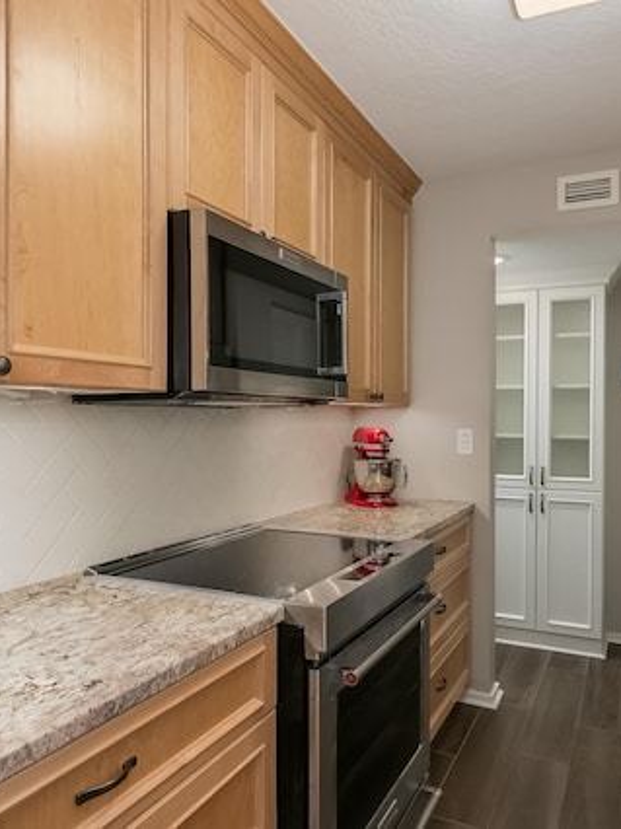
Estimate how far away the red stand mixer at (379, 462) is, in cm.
271.7
